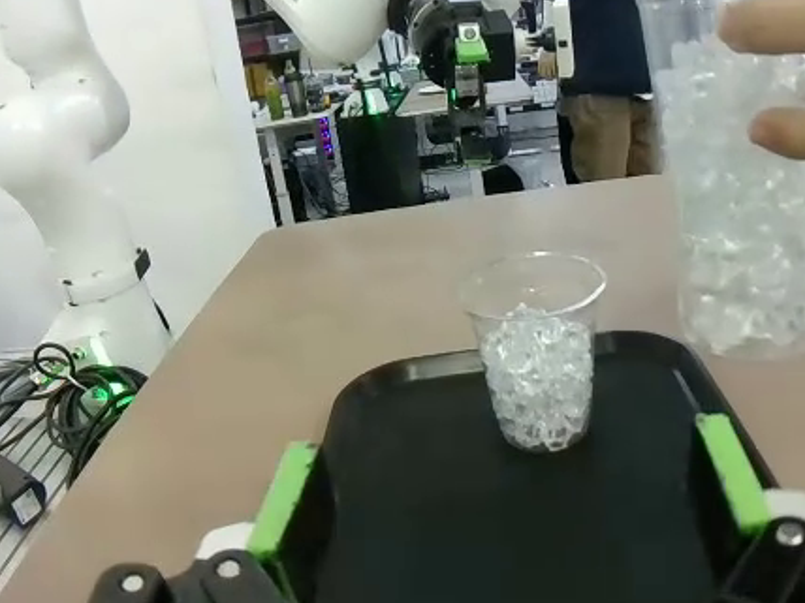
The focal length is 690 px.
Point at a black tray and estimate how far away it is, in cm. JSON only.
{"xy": [420, 511], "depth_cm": 36.2}
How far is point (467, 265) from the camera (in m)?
0.708
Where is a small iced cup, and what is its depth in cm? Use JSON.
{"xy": [535, 350], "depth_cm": 37.9}
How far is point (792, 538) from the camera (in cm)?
8.9
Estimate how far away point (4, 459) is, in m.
0.596
